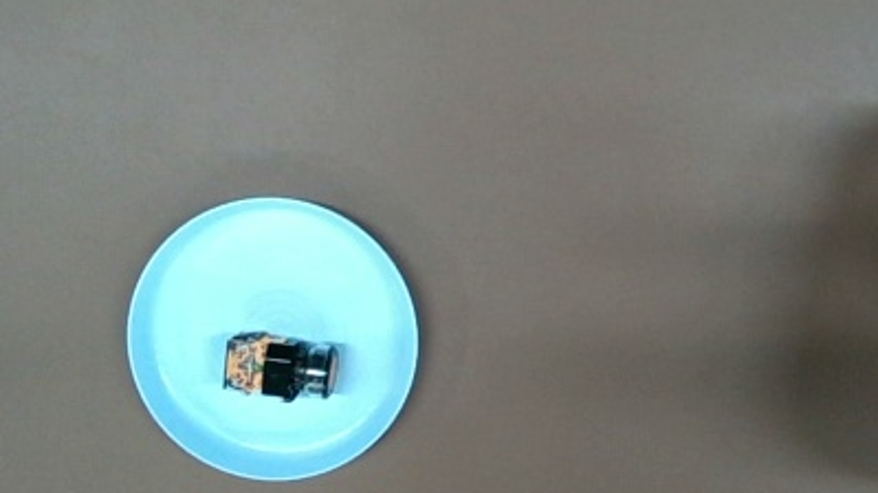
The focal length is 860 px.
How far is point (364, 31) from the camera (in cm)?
54.3
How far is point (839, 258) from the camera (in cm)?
57.2
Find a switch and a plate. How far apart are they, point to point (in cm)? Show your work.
Switch: at (282, 368), depth ~ 53.6 cm
Plate: at (317, 269), depth ~ 55.6 cm
Gap across the image ~ 6.4 cm
Depth gap = 55.6 - 53.6 = 2.0 cm
Total distance = sqrt(gap across the image**2 + depth gap**2) = sqrt(6.4**2 + 2.0**2) = 6.7 cm
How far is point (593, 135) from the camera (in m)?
0.556
